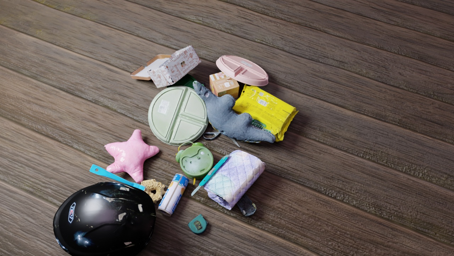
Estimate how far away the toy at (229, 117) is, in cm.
118.1
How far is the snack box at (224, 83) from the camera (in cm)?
131.4
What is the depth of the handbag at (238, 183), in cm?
109.3
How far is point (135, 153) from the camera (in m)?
1.106
